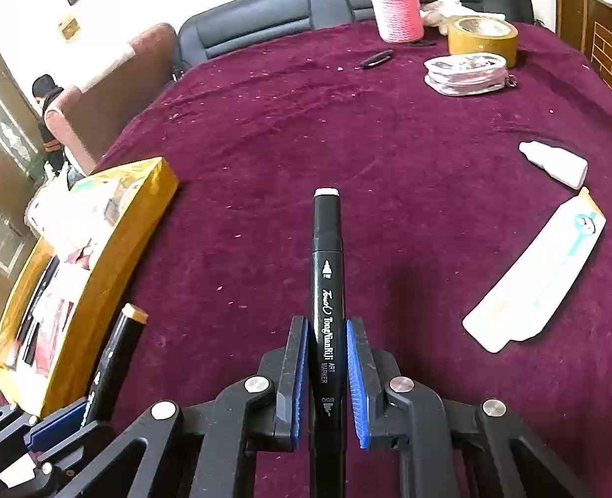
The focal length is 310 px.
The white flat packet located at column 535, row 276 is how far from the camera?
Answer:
13.9 centimetres.
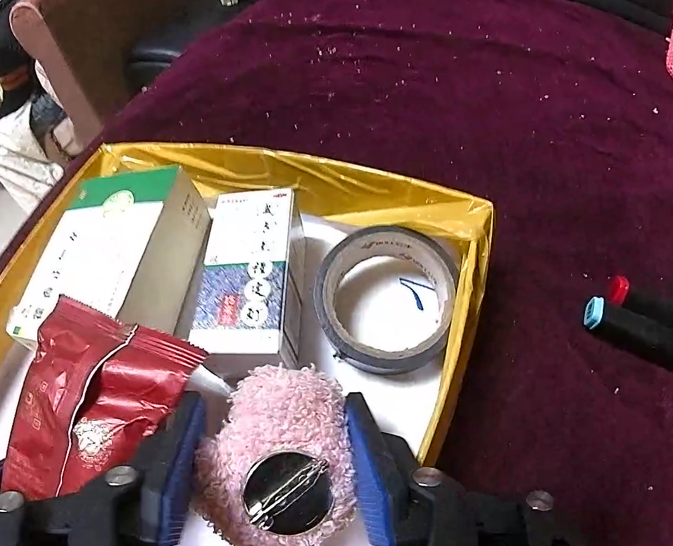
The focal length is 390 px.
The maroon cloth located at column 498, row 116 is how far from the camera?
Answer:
23.7 centimetres.
